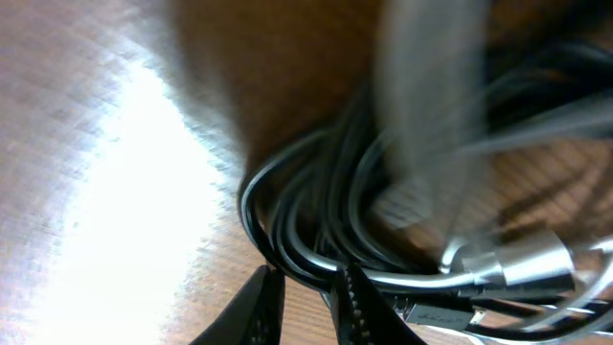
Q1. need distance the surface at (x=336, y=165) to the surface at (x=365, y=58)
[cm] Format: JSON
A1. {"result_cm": 2.5}

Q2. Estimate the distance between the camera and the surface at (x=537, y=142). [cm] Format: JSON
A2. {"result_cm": 7.7}

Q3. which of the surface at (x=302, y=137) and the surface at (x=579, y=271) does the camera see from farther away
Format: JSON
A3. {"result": "surface at (x=579, y=271)"}

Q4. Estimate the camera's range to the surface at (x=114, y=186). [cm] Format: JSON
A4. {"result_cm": 7.4}

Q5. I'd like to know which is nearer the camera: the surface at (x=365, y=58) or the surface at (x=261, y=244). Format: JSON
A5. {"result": "surface at (x=365, y=58)"}

